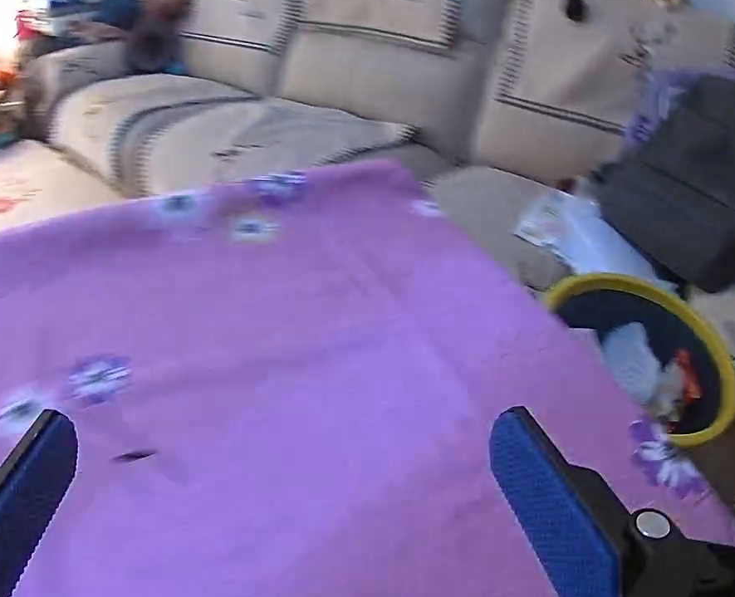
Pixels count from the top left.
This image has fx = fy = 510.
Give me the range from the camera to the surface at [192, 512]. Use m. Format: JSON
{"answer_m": 0.240}

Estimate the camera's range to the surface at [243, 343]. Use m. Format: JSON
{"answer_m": 0.343}

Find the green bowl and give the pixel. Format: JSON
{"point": null}

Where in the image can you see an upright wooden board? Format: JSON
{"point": null}

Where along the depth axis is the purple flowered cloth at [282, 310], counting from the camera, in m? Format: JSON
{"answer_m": 0.373}

